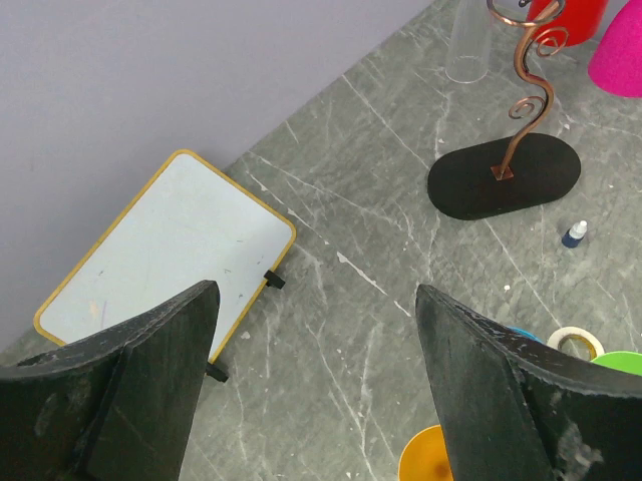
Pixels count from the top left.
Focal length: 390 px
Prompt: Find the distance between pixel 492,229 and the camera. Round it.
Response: 56 centimeters.

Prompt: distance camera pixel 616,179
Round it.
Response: 56 centimeters.

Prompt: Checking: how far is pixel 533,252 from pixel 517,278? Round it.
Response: 5 centimeters.

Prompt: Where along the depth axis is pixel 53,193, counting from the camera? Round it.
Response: 53 centimeters.

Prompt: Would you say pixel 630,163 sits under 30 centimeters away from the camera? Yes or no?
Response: No.

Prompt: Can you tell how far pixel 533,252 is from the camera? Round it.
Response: 54 centimeters.

